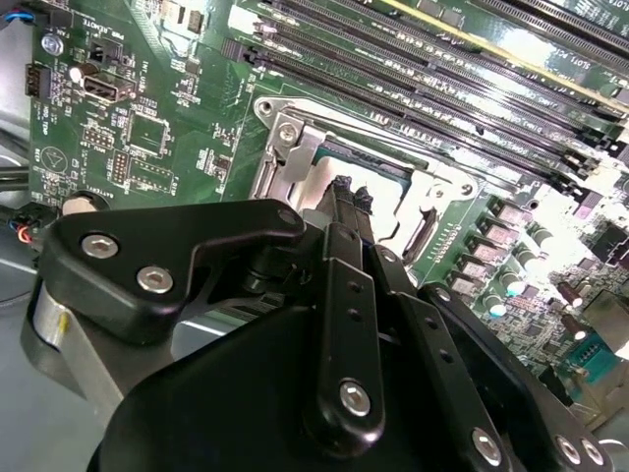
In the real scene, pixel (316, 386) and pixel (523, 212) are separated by 147 mm, point to point.
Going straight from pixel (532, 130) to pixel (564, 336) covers 120 mm.
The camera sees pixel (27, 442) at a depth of 143 mm.
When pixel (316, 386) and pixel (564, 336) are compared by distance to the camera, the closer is pixel (316, 386).
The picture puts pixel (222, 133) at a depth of 167 mm.
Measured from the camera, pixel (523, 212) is 171 mm away.
